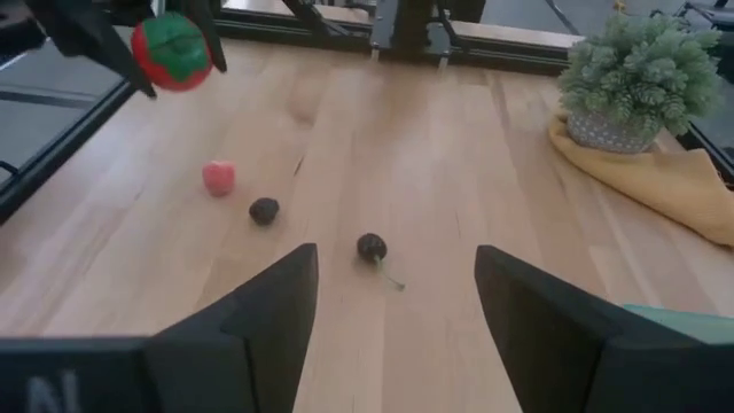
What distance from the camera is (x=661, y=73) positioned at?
0.339 meters

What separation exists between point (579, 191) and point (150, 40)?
1.363 feet

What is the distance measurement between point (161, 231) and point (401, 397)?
24.1 centimetres

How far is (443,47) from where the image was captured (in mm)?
577

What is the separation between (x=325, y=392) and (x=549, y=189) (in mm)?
311

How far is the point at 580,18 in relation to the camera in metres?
3.268

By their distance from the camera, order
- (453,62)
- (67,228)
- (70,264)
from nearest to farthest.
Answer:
(70,264) < (67,228) < (453,62)

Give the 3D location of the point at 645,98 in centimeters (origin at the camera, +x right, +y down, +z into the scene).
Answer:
(27.2, -10.2, 35.5)

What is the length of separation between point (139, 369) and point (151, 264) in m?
0.308

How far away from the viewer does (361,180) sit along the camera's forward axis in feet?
1.274

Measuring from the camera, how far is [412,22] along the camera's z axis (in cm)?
56.4

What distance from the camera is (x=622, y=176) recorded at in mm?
404

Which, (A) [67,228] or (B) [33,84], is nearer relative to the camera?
(A) [67,228]

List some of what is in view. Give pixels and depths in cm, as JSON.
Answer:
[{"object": "dark cherry", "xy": [372, 246], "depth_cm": 30.7}, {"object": "dark berry", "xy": [264, 211], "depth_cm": 32.7}]

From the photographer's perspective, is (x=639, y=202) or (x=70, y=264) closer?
(x=70, y=264)

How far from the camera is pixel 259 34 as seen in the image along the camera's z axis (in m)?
0.587

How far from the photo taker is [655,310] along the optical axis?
23.1 cm

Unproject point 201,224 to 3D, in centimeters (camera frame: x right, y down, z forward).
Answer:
(-14.7, 1.9, 33.1)
